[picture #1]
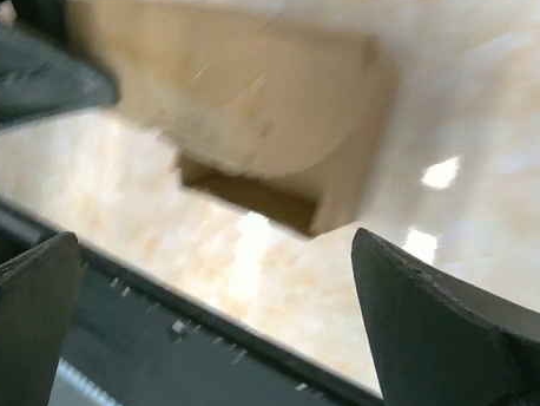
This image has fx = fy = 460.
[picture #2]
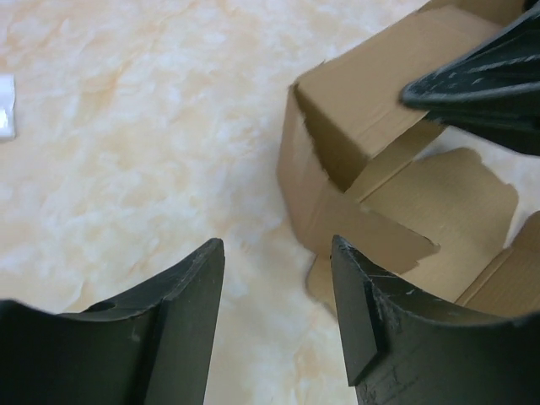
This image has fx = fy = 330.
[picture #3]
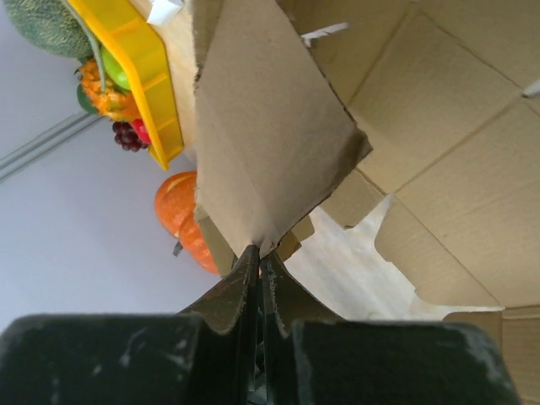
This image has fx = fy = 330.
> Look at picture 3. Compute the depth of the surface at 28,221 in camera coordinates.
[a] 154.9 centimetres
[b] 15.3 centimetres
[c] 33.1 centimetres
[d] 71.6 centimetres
d
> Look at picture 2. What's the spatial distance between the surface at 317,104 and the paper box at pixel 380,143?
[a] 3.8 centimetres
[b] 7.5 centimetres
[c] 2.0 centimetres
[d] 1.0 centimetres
a
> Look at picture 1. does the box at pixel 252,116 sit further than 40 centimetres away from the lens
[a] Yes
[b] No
b
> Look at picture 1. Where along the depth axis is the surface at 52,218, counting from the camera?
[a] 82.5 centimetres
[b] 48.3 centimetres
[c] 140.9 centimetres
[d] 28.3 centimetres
b
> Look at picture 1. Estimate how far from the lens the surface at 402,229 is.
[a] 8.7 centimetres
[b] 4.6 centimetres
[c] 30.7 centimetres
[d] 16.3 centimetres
c
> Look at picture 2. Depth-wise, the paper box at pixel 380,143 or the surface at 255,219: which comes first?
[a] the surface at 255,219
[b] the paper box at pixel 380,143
b
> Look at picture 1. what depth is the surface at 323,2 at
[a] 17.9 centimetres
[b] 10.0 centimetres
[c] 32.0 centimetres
c
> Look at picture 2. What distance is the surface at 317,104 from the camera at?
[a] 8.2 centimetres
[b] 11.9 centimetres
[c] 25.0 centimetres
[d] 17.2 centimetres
d
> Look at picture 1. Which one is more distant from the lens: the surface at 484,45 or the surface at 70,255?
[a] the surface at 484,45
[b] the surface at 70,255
a
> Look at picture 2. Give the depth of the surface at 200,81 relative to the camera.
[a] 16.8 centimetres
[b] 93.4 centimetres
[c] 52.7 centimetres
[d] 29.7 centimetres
d
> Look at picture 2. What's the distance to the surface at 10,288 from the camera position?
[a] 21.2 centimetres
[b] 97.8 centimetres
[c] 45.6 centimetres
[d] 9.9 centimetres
a
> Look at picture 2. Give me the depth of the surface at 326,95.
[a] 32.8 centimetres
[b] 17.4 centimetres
b
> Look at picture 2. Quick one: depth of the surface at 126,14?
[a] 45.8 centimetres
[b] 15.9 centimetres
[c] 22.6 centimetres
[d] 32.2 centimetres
d
